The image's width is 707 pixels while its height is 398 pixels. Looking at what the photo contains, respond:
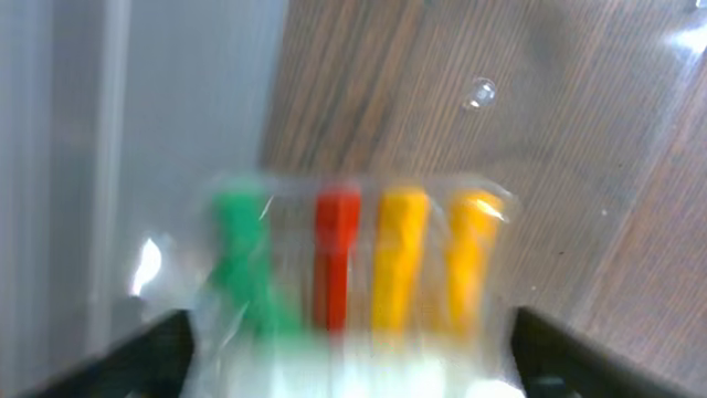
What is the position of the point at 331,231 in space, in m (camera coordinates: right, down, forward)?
(-0.010, 0.014, 0.155)

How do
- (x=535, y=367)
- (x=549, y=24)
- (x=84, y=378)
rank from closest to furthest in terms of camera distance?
(x=84, y=378), (x=535, y=367), (x=549, y=24)

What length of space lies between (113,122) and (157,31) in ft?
0.13

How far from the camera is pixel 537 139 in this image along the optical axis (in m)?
0.15

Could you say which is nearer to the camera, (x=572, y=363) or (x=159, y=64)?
(x=572, y=363)

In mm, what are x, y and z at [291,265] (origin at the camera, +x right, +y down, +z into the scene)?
(-29, 29, 160)

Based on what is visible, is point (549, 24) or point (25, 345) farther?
point (25, 345)

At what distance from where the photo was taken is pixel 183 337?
3.55 inches

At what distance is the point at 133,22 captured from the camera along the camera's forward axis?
13.4 centimetres

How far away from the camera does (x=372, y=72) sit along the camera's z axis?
0.14 metres

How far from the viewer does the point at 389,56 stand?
0.14 metres

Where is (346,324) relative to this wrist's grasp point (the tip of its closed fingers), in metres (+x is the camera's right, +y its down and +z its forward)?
(-0.003, 0.023, 0.067)

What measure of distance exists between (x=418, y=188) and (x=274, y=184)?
60 millimetres

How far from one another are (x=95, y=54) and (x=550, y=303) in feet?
0.72

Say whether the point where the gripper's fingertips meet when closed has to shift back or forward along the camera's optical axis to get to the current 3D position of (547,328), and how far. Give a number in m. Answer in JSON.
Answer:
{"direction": "back", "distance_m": 0.017}

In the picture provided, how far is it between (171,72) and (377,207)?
0.320 feet

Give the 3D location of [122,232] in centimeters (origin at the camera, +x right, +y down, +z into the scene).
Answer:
(-10.2, 1.5, 15.6)

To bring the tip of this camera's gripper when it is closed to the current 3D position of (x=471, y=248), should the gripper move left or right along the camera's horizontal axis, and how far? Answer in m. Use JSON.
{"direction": "right", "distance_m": 0.052}

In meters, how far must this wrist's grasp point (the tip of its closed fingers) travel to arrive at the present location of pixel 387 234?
0.06

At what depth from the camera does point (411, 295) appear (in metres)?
0.16

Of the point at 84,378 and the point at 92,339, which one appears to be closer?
the point at 84,378

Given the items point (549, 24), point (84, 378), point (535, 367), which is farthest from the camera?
point (549, 24)

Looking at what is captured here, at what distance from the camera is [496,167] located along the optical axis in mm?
149

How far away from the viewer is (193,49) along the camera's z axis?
137mm

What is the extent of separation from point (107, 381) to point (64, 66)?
0.13 meters

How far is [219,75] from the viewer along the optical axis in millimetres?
139

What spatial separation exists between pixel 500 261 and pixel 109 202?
173 mm
